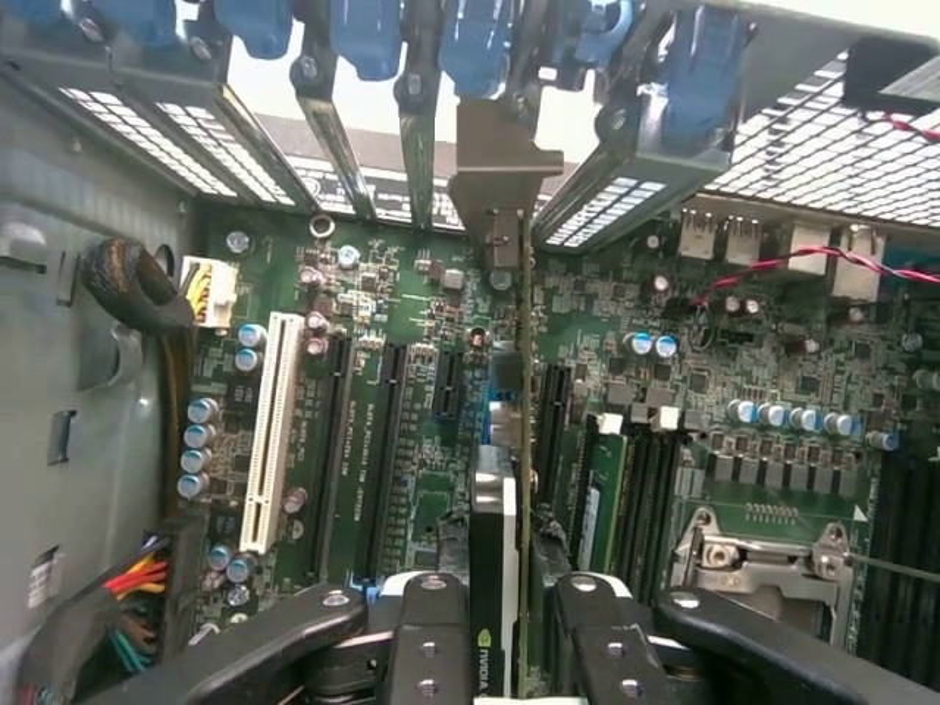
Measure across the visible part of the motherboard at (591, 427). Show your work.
Physical size ~ 27.5 cm
Endpoints: (189, 414), (897, 438)
Apparent size = sqrt((897 - 189)**2 + (438 - 414)**2) = 708 px
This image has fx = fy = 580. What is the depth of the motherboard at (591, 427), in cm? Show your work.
Distance = focal length * physical size / apparent size = 580 * 27.5 / 708 = 22.5 cm
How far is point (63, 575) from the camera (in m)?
0.165
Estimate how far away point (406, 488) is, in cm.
22.1
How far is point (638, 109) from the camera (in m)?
0.115
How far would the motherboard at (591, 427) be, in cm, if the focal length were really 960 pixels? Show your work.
Distance = focal length * physical size / apparent size = 960 * 27.5 / 708 = 37.3 cm
